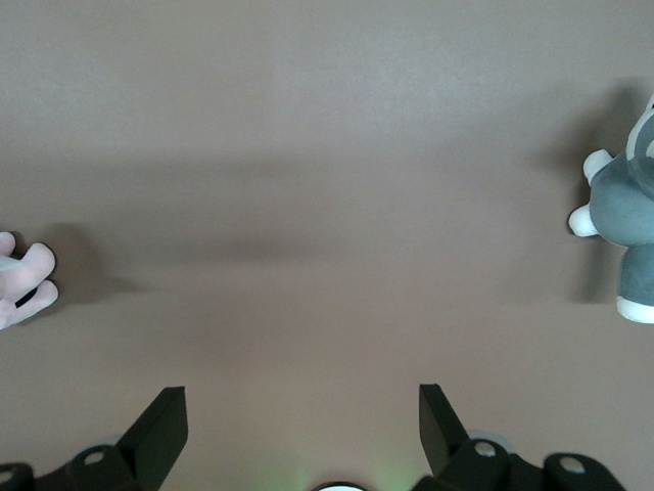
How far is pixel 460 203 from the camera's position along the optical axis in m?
0.523

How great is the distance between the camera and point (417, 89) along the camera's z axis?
0.481 m

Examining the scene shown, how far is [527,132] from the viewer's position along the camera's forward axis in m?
0.494

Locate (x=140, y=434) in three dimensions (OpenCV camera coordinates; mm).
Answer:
(-56, 55, 116)

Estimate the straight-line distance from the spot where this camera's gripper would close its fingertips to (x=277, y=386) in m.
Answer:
0.482

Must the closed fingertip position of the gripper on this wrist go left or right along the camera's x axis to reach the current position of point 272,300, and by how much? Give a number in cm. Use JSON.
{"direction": "left", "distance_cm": 7.1}

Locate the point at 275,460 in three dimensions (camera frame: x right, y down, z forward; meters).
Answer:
(-0.091, 0.359, 0.660)

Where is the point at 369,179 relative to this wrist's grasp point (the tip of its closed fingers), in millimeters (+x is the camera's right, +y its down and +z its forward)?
(63, -148, 352)

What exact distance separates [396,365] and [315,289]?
0.175m

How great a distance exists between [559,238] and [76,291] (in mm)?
685

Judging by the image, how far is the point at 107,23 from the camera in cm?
46.2

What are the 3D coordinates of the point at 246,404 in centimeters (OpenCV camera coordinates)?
(-13.1, 25.0, 62.6)

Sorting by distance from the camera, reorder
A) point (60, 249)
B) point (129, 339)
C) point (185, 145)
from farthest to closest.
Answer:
point (129, 339) → point (60, 249) → point (185, 145)

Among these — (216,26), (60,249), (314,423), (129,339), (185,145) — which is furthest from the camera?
(314,423)

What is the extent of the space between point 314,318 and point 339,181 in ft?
0.664

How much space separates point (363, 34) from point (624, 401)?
66.9 centimetres

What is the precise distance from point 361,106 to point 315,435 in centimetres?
50.8

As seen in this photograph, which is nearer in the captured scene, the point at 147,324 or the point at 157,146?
the point at 157,146

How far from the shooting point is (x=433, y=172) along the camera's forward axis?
0.511m

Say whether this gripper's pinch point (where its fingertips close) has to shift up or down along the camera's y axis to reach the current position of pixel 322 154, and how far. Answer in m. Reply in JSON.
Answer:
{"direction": "up", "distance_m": 0.178}

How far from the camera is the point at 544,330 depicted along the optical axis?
581mm

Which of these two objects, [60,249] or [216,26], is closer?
[216,26]

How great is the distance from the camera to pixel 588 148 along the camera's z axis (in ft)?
1.637

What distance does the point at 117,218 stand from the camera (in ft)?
1.752

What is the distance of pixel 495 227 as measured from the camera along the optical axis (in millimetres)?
533

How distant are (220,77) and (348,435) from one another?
563 mm

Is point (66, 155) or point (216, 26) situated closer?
point (216, 26)
